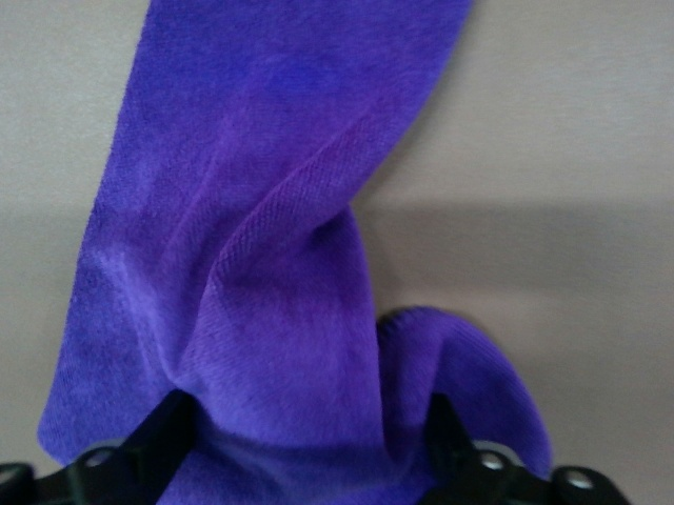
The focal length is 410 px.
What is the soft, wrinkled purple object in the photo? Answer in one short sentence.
It is a piece of fabric, like a cloth or towel.
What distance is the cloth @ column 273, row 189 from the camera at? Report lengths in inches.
4.9
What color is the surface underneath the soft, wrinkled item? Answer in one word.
Beige
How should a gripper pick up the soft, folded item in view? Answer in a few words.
Pinch a fold and lift gently.
